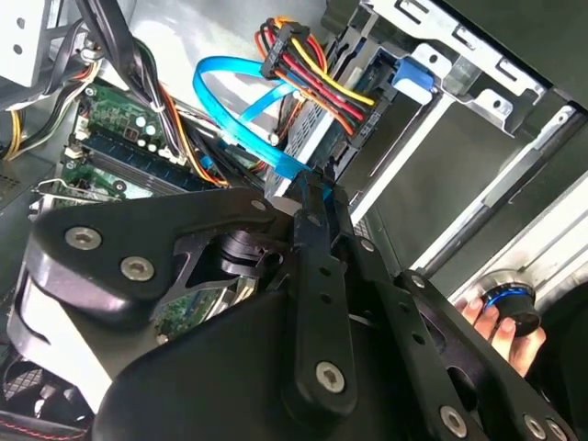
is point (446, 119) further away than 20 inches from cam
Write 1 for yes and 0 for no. 0
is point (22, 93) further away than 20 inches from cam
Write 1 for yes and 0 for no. 0
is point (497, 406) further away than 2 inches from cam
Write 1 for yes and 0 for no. 1
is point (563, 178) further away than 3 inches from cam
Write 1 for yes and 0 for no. 1
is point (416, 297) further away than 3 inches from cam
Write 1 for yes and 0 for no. 1
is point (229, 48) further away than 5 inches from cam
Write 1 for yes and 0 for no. 1
